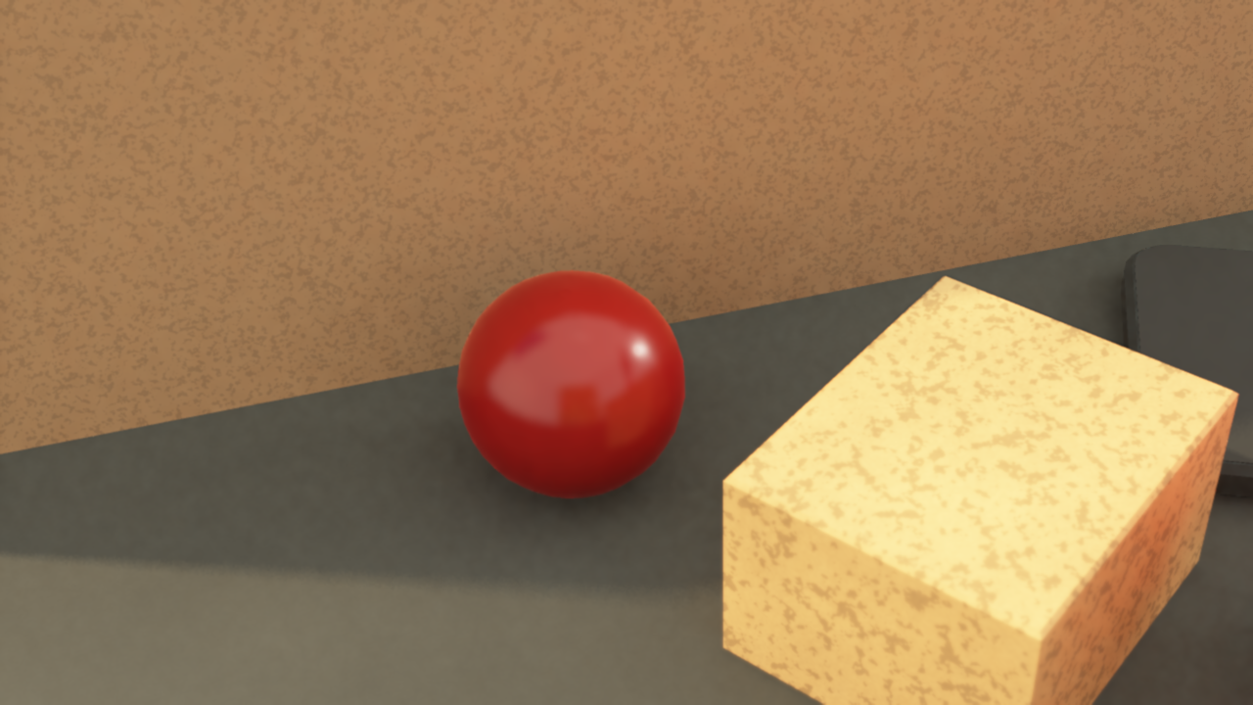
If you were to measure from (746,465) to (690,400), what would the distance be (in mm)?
77

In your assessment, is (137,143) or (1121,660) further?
(137,143)

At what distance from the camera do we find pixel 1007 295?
38.1cm

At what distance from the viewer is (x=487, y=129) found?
33.6cm

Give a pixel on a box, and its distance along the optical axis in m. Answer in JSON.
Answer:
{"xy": [971, 512], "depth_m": 0.270}

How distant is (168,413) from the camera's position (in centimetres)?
35.6

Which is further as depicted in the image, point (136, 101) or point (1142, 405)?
point (136, 101)

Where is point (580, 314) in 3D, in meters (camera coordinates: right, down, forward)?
(-0.008, -0.007, 0.311)

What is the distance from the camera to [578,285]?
1.042 feet

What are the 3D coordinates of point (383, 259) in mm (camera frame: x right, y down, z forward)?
(-48, -18, 348)

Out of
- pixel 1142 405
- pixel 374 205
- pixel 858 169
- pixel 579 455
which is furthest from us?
pixel 858 169

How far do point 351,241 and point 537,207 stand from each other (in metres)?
0.04

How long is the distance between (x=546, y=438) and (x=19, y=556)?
0.342 feet

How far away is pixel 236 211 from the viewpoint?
332 millimetres

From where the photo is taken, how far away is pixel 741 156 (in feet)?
1.17

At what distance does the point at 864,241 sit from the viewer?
14.88 inches

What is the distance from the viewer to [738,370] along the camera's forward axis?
1.194 ft

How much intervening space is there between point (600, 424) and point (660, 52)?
0.250 ft
